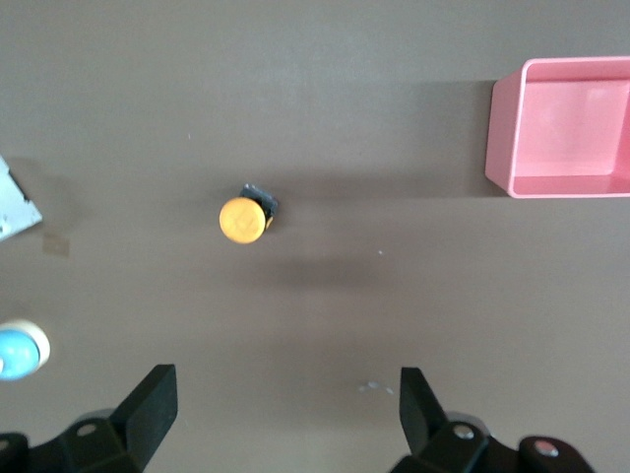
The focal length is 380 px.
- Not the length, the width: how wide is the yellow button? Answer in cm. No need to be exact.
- 4 cm.
